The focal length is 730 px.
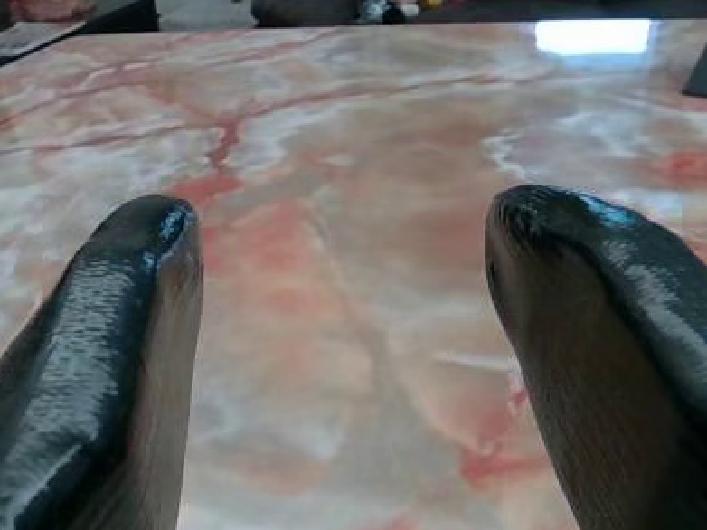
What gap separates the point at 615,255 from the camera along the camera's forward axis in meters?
0.07

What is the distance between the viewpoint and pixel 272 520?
0.21m

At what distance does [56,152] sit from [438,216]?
0.921 ft

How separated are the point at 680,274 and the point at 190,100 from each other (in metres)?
0.55

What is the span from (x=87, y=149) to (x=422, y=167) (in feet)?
0.77

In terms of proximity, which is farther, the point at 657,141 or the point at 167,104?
the point at 167,104

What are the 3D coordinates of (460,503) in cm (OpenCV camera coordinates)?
(3.0, 7.0, 21.8)

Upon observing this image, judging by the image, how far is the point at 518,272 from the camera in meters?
0.09

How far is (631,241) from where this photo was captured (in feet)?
0.25

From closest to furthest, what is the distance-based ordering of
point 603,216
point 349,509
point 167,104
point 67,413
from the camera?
point 67,413 < point 603,216 < point 349,509 < point 167,104

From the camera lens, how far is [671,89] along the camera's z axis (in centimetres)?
52.2

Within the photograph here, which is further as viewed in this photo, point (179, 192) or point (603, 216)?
point (179, 192)

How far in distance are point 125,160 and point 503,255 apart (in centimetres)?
42.1

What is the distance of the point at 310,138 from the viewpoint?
48.5 centimetres

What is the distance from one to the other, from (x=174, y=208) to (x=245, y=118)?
17.99 inches

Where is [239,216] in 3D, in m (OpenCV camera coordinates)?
(-0.063, -0.026, 0.392)

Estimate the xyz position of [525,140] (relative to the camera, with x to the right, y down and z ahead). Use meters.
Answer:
(0.102, -0.076, 0.461)

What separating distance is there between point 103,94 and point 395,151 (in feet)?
0.97

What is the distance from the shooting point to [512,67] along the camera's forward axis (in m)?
0.59

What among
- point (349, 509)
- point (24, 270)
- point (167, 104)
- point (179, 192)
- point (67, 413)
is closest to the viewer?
point (67, 413)

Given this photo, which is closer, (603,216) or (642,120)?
(603,216)

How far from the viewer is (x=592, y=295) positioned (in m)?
0.07

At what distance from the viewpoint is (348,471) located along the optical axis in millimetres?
230
